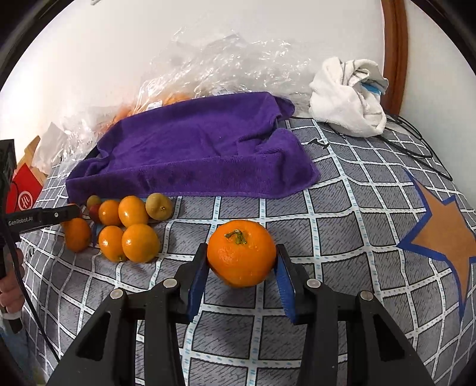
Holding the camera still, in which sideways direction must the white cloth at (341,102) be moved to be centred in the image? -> left
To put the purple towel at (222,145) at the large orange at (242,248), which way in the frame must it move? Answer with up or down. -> down
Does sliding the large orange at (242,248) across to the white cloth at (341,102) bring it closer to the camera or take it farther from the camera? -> farther
